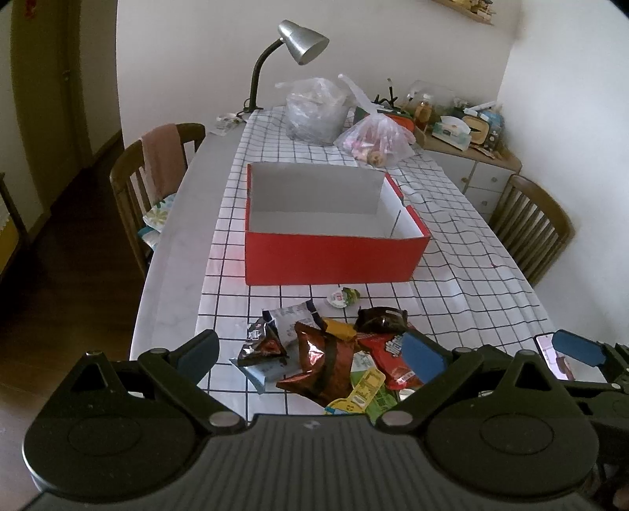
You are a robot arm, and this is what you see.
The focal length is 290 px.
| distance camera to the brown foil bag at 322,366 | 30.9 centimeters |
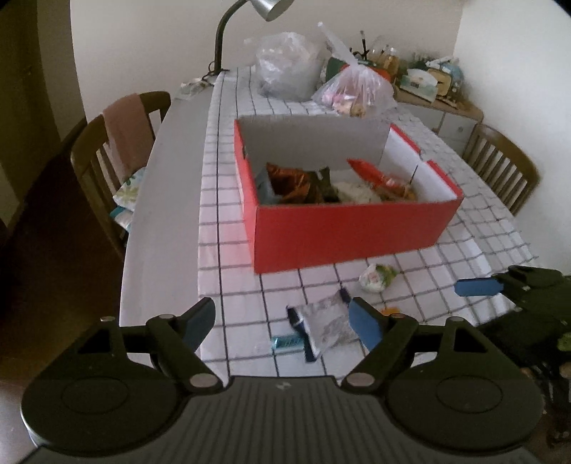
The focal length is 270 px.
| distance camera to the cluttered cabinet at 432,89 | 88.2 centimeters |
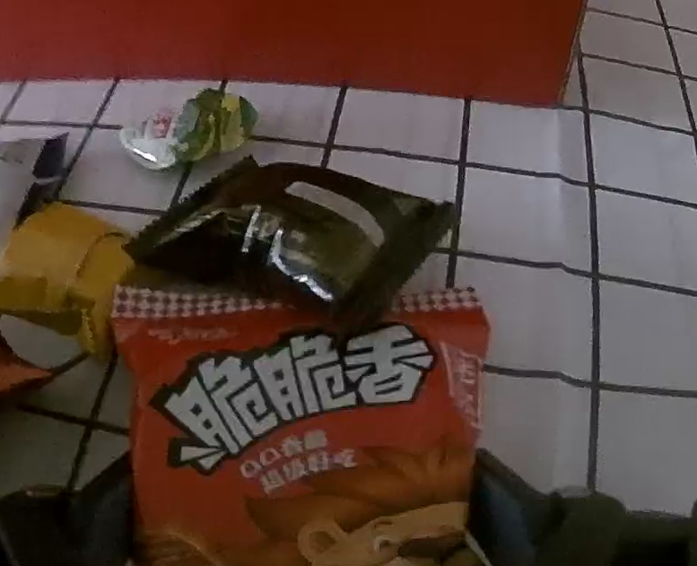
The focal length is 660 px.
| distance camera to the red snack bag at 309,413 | 13.0 centimeters |
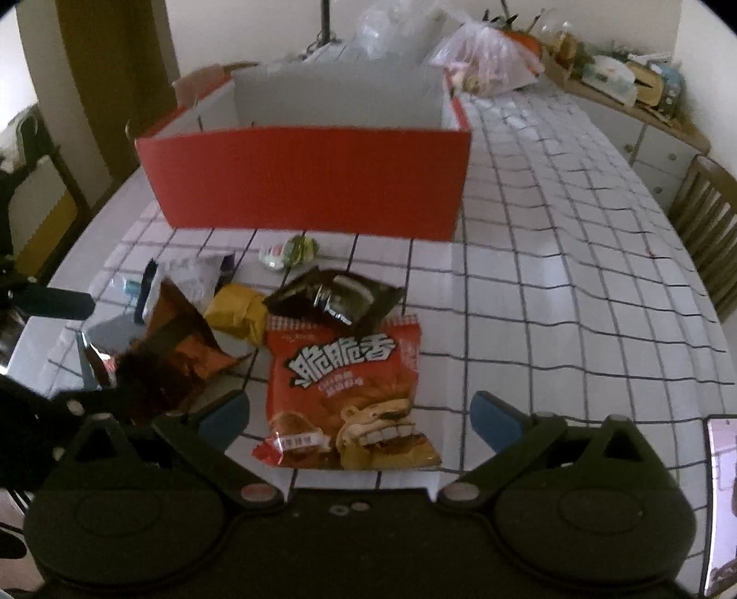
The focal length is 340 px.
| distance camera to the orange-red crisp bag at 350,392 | 17.7 centimeters |
